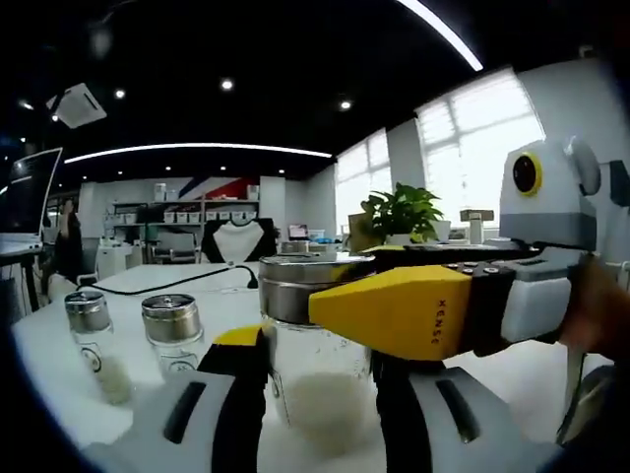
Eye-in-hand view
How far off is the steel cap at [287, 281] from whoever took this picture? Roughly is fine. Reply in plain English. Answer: The distance from the camera to the steel cap at [287, 281] is 7 cm.
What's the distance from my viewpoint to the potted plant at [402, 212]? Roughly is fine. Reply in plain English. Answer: The camera is separated from the potted plant at [402, 212] by 85 cm.
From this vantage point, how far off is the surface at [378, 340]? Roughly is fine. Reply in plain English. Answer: The estimated depth of the surface at [378, 340] from the camera is 5 cm.
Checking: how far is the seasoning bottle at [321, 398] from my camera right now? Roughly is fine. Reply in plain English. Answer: The photo places the seasoning bottle at [321, 398] at a depth of 7 cm.
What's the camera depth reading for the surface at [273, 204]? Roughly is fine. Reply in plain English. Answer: The camera sees the surface at [273, 204] at a depth of 516 cm.
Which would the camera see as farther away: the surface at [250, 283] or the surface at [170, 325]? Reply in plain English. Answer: Between the surface at [250, 283] and the surface at [170, 325], the one lying at greater depth is the surface at [250, 283].
